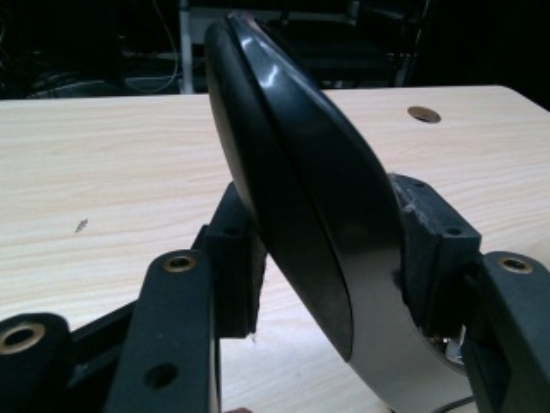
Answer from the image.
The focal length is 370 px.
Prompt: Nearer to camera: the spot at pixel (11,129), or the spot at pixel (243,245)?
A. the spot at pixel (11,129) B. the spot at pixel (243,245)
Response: B. the spot at pixel (243,245)

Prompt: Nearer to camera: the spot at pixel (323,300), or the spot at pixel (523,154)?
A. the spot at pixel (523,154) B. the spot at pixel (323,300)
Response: B. the spot at pixel (323,300)

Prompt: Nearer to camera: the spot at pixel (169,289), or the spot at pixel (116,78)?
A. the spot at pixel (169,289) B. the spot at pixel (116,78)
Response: A. the spot at pixel (169,289)

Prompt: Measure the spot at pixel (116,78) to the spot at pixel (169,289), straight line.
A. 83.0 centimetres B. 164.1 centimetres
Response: B. 164.1 centimetres

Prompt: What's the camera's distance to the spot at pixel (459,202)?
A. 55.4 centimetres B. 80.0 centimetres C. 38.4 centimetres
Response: C. 38.4 centimetres

